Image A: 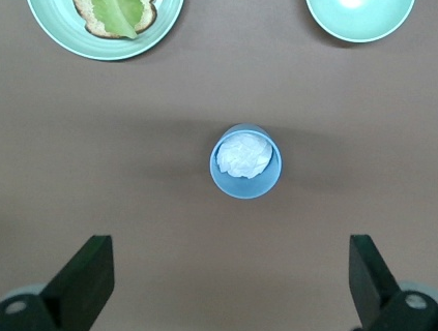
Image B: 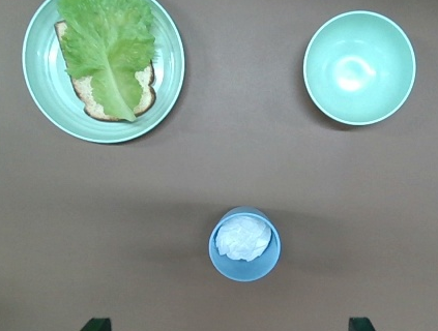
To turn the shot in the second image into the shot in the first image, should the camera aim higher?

no

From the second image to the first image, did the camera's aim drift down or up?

down

